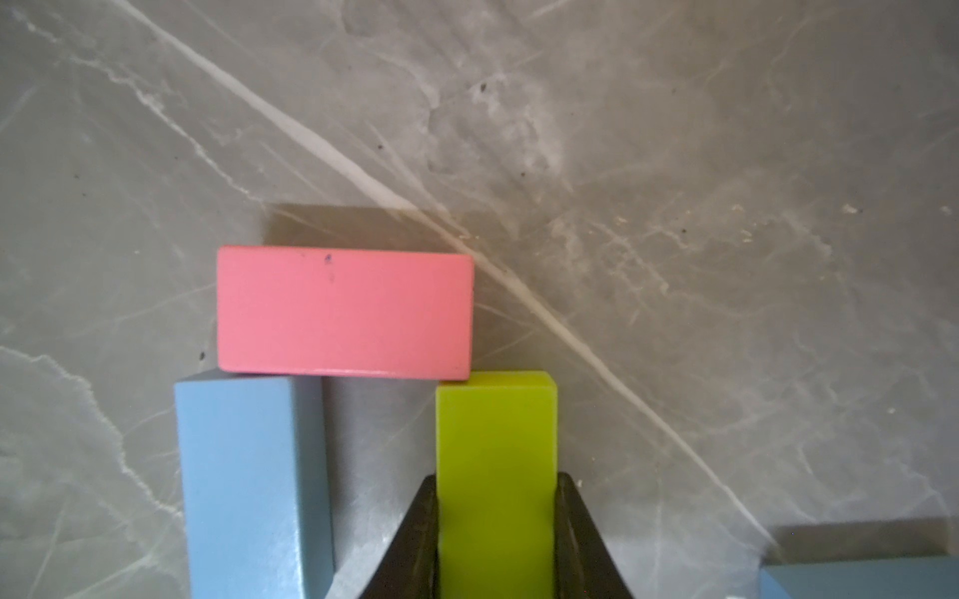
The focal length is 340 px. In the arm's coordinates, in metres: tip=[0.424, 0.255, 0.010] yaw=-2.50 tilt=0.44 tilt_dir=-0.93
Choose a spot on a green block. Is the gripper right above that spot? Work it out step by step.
Green block: pixel (495, 430)
Spot straight below the gripper: (491, 493)
Offset right in the image ≈ 0.000 m
Offset up in the image ≈ 0.022 m
Image right, in the arm's axes = (cos(yaw), sin(yaw)) = (cos(-2.50), sin(-2.50)) = (-0.801, -0.598)
Image up, in the arm's axes = (-sin(yaw), cos(yaw)) = (0.598, -0.801)
Move = offset right × image right + offset up × image up = 0.000 × (-0.801, -0.598) + 0.022 × (0.598, -0.801) = (0.013, -0.018) m
New position = tip + move = (0.424, 0.255) + (0.013, -0.018) = (0.437, 0.237) m
Length of the move = √(0.013² + (-0.018)²) = 0.022 m
Lined up (within 0.02 m)? 0.022 ≥ 0.02, so no
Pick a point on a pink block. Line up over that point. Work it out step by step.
Pink block: pixel (344, 311)
Spot straight below the gripper: (491, 493)
Offset right in the image ≈ -0.035 m
Offset up in the image ≈ 0.048 m
Image right, in the arm's axes = (cos(yaw), sin(yaw)) = (cos(-2.50), sin(-2.50)) = (-0.801, -0.598)
Image up, in the arm's axes = (-sin(yaw), cos(yaw)) = (0.598, -0.801)
Move = offset right × image right + offset up × image up = -0.035 × (-0.801, -0.598) + 0.048 × (0.598, -0.801) = (0.057, -0.018) m
New position = tip + move = (0.424, 0.255) + (0.057, -0.018) = (0.481, 0.237) m
Length of the move = √(0.057² + (-0.018)²) = 0.060 m
Already lined up (within 0.02 m)? 0.060 ≥ 0.02, so no
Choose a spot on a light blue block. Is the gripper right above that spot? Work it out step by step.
Light blue block: pixel (248, 482)
Spot straight below the gripper: (491, 493)
Offset right in the image ≈ -0.060 m
Offset up in the image ≈ 0.008 m
Image right, in the arm's axes = (cos(yaw), sin(yaw)) = (cos(-2.50), sin(-2.50)) = (-0.801, -0.598)
Image up, in the arm's axes = (-sin(yaw), cos(yaw)) = (0.598, -0.801)
Move = offset right × image right + offset up × image up = -0.060 × (-0.801, -0.598) + 0.008 × (0.598, -0.801) = (0.053, 0.029) m
New position = tip + move = (0.424, 0.255) + (0.053, 0.029) = (0.477, 0.284) m
Length of the move = √(0.053² + 0.029²) = 0.060 m
Lined up (within 0.02 m)? 0.060 ≥ 0.02, so no
